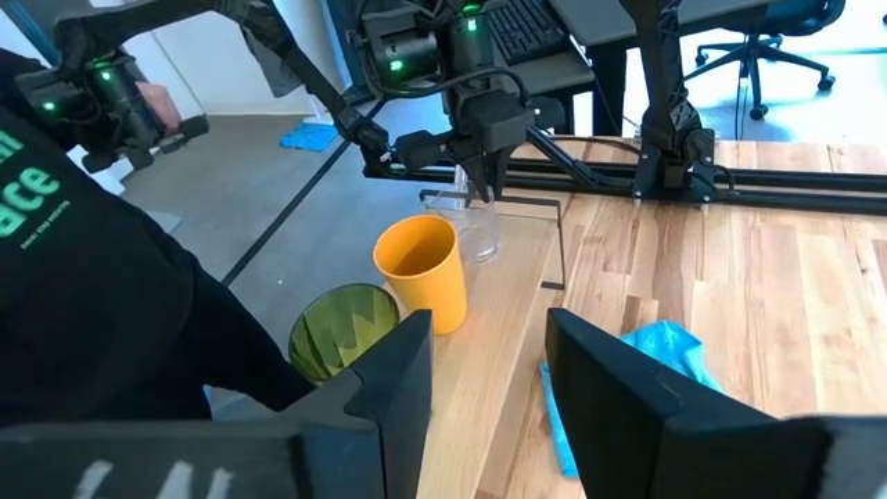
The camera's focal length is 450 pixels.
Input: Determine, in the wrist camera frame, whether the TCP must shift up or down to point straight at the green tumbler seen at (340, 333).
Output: down
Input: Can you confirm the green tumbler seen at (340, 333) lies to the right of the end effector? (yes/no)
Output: no
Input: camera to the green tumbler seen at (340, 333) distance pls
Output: around 14.9 inches
